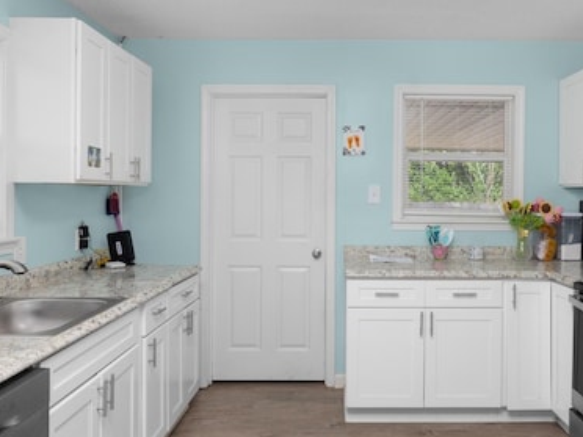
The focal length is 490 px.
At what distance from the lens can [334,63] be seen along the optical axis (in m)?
3.41

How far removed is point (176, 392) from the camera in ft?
9.45

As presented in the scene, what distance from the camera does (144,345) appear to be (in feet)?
7.96

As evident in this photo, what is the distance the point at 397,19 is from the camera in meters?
2.95

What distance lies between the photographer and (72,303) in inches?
91.6

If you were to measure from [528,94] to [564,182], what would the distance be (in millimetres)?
667

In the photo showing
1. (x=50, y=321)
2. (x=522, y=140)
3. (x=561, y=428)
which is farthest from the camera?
(x=522, y=140)

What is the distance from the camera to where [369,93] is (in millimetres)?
3400

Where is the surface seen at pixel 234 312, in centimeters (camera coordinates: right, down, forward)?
(-39, 67, 366)

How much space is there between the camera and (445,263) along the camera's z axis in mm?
3109

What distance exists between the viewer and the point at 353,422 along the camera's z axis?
2956 mm

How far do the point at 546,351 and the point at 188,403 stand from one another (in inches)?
85.4

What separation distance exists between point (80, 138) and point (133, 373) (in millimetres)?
1127

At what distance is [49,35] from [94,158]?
0.61 metres

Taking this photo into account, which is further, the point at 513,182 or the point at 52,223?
the point at 513,182

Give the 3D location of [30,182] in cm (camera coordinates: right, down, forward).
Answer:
(-123, -18, 252)

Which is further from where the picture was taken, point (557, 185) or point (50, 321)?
point (557, 185)

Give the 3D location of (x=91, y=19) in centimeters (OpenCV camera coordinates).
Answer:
(-124, -126, 323)

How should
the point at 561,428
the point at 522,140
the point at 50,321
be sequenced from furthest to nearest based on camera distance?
the point at 522,140 → the point at 561,428 → the point at 50,321

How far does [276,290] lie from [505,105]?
2.12 meters

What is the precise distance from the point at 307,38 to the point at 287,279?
1.70 metres

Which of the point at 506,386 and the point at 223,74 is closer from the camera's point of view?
the point at 506,386

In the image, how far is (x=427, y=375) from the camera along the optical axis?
285cm
